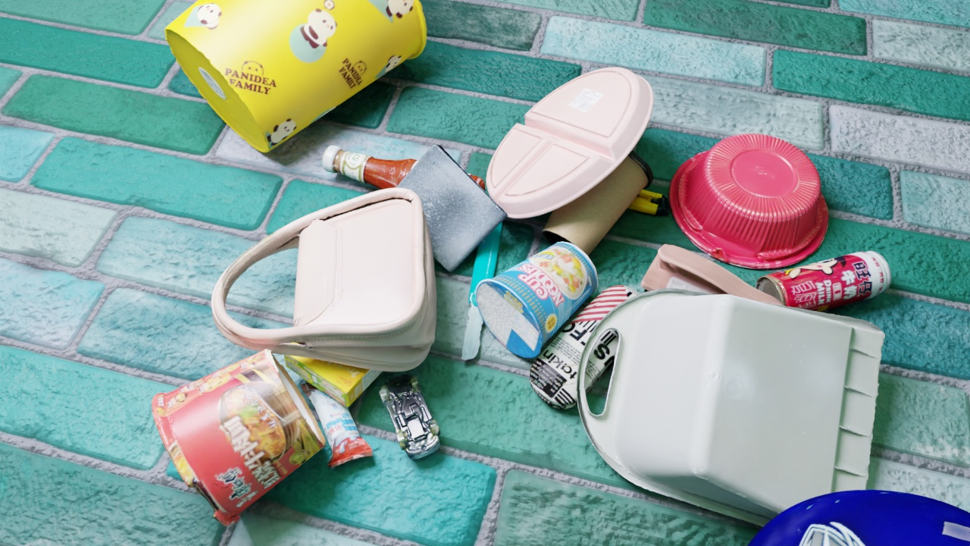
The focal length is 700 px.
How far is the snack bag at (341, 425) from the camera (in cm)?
71.1
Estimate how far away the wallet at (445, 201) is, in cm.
80.9
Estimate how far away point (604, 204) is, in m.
0.767
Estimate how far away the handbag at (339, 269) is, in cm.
72.5
